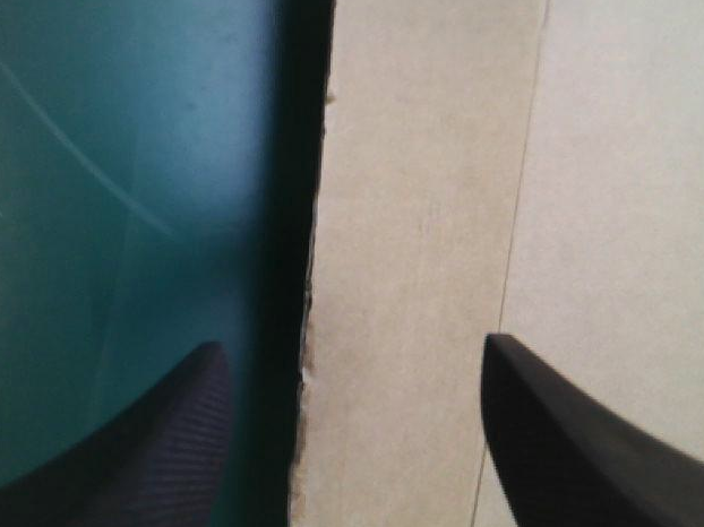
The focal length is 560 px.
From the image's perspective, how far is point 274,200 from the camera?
18.9 cm

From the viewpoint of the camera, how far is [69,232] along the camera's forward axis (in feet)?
0.553

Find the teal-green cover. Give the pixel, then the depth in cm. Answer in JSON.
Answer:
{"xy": [128, 157], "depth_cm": 17.1}

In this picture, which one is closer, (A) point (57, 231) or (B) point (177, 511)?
(B) point (177, 511)

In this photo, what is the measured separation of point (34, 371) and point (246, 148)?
0.094 m

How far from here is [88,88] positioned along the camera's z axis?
16.4cm

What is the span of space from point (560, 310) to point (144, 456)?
0.207 metres

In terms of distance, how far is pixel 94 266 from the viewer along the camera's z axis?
0.568 feet

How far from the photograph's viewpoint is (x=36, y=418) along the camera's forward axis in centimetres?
17.5

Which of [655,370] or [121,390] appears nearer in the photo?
[121,390]

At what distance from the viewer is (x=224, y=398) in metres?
0.114

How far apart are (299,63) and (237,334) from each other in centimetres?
9.4

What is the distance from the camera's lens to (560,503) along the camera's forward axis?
0.083 metres

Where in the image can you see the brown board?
[423, 215]

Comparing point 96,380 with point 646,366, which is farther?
point 646,366

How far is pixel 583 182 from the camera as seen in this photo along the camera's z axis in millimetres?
238

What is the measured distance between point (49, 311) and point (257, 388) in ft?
0.233

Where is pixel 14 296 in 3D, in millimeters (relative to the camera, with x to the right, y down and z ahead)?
(-99, 10, 166)

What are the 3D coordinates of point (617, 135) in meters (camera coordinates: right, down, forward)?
(0.114, -0.056, 0.241)
